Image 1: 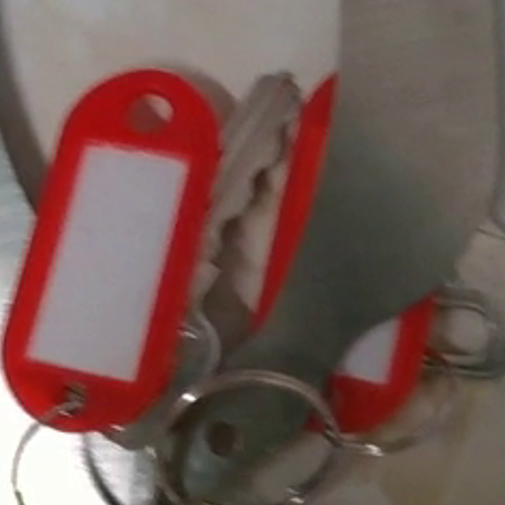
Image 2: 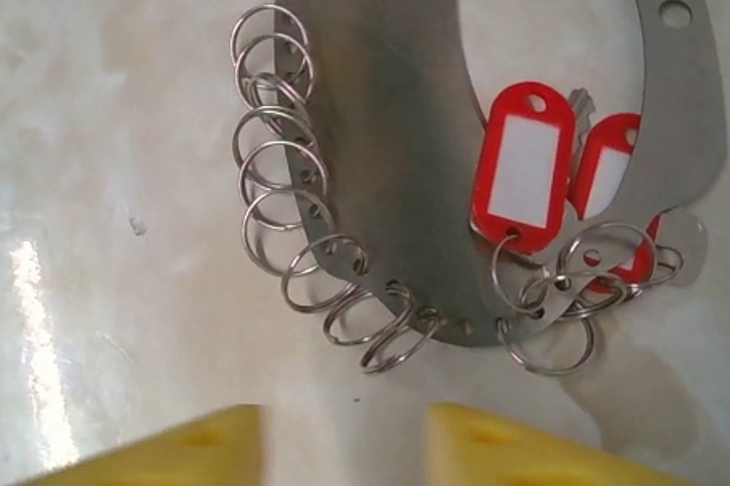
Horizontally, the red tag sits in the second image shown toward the right.
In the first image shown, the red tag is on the left.
